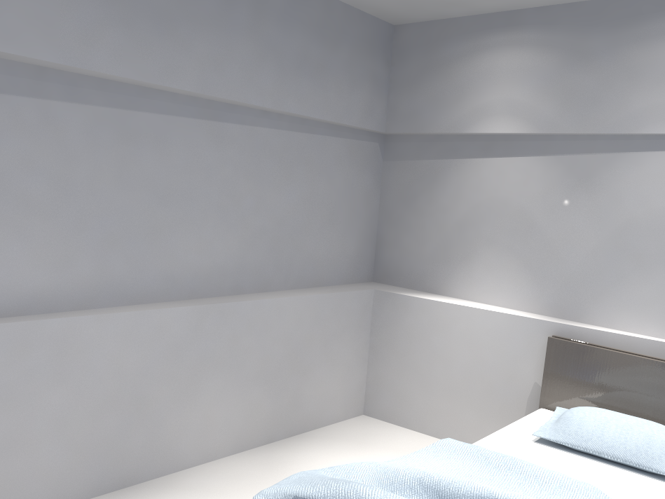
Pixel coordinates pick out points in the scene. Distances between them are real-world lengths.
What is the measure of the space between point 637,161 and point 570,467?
1.72 meters

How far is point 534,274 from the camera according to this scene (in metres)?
3.85

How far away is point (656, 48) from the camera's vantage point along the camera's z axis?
3319 mm

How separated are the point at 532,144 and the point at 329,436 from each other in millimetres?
2234

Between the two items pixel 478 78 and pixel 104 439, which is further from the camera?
pixel 478 78

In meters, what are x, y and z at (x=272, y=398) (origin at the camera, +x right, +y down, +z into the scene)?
(-0.36, 0.90, 3.77)

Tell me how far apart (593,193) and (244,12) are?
2.22 meters

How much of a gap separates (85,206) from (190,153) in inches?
25.6

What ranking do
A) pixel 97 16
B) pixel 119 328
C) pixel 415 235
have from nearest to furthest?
pixel 97 16 → pixel 119 328 → pixel 415 235

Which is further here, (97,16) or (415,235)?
(415,235)

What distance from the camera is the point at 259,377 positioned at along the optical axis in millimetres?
3669

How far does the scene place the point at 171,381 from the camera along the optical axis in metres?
3.24

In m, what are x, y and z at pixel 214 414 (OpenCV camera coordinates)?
(-0.66, 0.92, 3.46)

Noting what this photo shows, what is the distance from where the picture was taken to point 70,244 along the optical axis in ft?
9.45

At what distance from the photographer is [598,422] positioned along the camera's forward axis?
298 centimetres

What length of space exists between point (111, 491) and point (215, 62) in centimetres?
222

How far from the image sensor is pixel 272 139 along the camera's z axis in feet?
12.3

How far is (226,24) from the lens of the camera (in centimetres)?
323

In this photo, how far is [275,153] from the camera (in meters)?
3.78

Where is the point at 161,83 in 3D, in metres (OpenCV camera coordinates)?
(-0.82, -0.80, 2.98)

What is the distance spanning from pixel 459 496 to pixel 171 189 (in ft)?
6.73

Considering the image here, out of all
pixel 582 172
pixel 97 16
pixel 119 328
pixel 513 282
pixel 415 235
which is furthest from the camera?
pixel 415 235

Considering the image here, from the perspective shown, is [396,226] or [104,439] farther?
[396,226]
